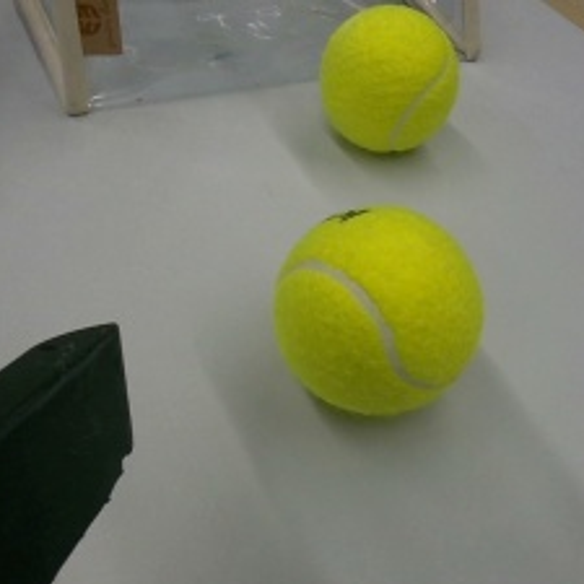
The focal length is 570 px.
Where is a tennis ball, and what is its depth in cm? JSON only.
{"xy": [377, 310], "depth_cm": 15.2}
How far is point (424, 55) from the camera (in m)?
0.244
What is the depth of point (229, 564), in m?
0.161
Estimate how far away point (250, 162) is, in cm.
27.2
